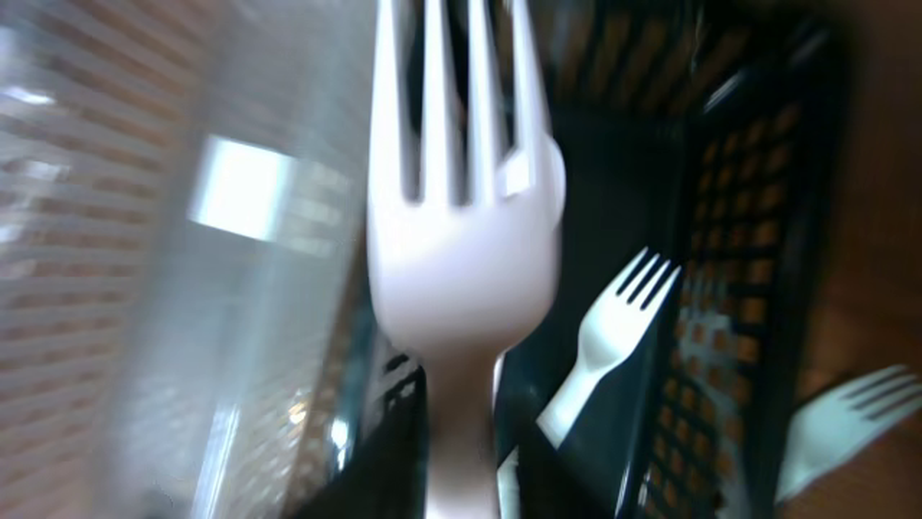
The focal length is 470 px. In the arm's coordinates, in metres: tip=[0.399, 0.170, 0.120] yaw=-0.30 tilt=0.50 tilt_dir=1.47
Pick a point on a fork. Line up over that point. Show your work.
Fork: pixel (846, 418)
Going straight down, the gripper lands at: (486, 348)
Gap right in the picture ≈ 0.161 m
Gap up in the picture ≈ -0.029 m
Picture right, in the arm's axes = (cos(yaw), sin(yaw)) = (cos(-0.30), sin(-0.30)) = (0.955, -0.296)
Picture up, in the arm's axes = (-sin(yaw), cos(yaw)) = (0.296, 0.955)
Move = gap right × picture right + gap up × picture up = 0.161 × (0.955, -0.296) + (-0.029) × (0.296, 0.955) = (0.145, -0.075) m
New position = tip + move = (0.399, 0.170) + (0.145, -0.075) = (0.544, 0.095) m
Length of the move = √(0.145² + (-0.075)²) = 0.163 m
Lined up before moving (within 0.02 m)? 0.163 ≥ 0.02, so no
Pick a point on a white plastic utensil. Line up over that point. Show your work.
White plastic utensil: pixel (620, 317)
Going straight down, the gripper lands at: (486, 348)
Gap right in the picture ≈ 0.061 m
Gap up in the picture ≈ 0.015 m
Picture right, in the arm's axes = (cos(yaw), sin(yaw)) = (cos(-0.30), sin(-0.30)) = (0.955, -0.296)
Picture up, in the arm's axes = (-sin(yaw), cos(yaw)) = (0.296, 0.955)
Move = gap right × picture right + gap up × picture up = 0.061 × (0.955, -0.296) + 0.015 × (0.296, 0.955) = (0.063, -0.004) m
New position = tip + move = (0.399, 0.170) + (0.063, -0.004) = (0.462, 0.166) m
Length of the move = √(0.063² + (-0.004)²) = 0.063 m
Lined up before moving (within 0.02 m)? 0.063 ≥ 0.02, so no
